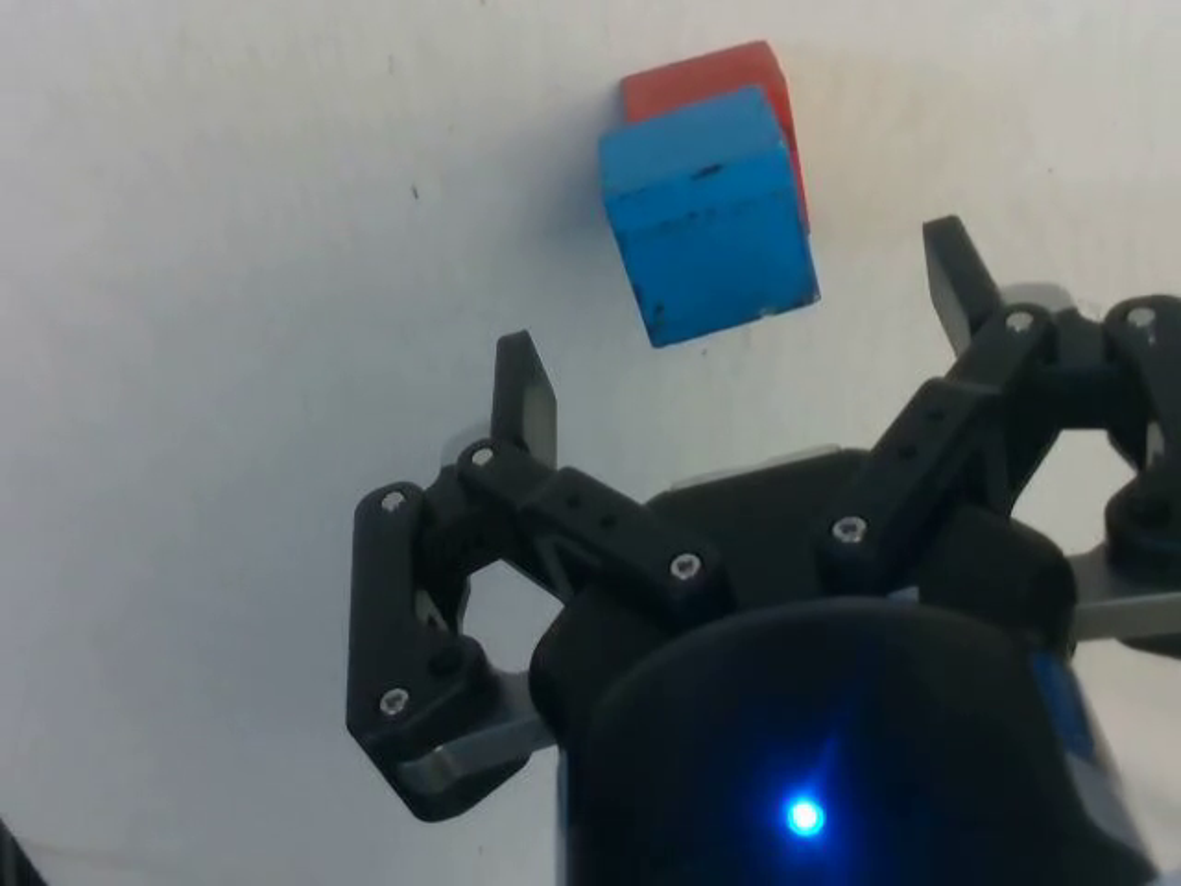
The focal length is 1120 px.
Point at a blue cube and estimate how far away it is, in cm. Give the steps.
Location: (709, 218)
Edge pixels: (677, 112), (739, 324)
Apparent size = √((739 - 677)² + (324 - 112)²) = 221 px
Physical size ≈ 6.3 cm
Distance from the camera = focal length × physical size / apparent size = 1120 × 6.3 / 221 = 31.9 cm
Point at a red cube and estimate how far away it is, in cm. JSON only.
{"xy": [713, 85], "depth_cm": 34.2}
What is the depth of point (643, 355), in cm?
43.3
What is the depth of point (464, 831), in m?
0.595
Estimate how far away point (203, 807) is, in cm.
57.9
